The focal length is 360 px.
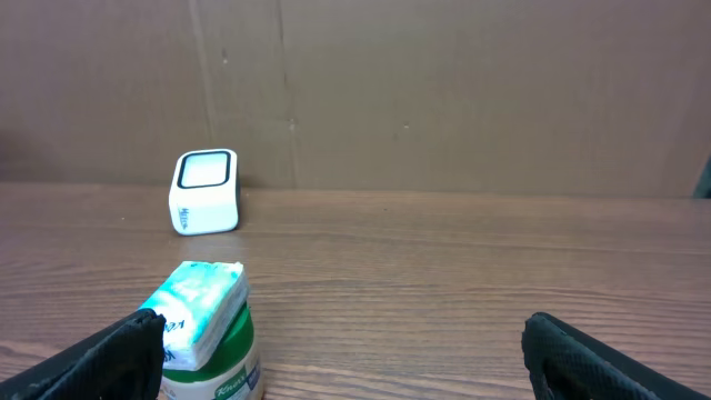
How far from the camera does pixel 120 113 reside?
64.6cm

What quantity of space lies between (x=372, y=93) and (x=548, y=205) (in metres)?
0.329

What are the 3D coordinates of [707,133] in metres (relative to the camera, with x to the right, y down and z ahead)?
(0.525, -0.096, 0.529)

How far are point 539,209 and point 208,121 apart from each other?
0.567 metres

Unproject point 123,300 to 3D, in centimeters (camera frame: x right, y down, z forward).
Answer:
(-24.8, 11.1, 38.8)

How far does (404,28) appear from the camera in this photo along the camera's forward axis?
0.523m

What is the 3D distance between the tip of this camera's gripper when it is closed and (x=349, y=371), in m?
0.234

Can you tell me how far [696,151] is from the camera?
542 millimetres

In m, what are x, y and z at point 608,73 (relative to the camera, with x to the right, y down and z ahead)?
(0.368, -0.179, 0.512)

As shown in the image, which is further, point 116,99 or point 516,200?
point 116,99

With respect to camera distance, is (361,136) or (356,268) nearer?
(356,268)

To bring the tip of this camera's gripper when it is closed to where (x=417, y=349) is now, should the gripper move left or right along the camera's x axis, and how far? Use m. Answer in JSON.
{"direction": "right", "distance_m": 0.058}

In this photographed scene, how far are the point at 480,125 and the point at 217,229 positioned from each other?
1.408ft

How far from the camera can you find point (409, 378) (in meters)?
0.293

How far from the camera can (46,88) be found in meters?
0.646

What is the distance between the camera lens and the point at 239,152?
646 mm

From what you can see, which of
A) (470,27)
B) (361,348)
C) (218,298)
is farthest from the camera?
(470,27)

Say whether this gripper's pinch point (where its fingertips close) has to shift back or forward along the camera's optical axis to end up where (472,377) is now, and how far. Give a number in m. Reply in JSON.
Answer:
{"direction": "forward", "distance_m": 0.198}

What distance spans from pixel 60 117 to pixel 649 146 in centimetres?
101.3

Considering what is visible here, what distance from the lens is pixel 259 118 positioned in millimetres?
613

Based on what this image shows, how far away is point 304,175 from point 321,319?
1.107 ft

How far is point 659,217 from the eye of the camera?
0.526 metres

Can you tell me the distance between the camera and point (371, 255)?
1.495 ft

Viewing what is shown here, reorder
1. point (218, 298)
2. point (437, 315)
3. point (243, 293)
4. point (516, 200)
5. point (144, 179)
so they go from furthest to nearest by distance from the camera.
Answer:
point (144, 179) > point (516, 200) > point (437, 315) > point (243, 293) > point (218, 298)

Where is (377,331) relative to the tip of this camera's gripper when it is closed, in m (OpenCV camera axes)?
(0.024, 0.091, 0.245)

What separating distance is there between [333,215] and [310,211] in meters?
0.039

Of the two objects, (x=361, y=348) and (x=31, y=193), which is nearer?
(x=361, y=348)
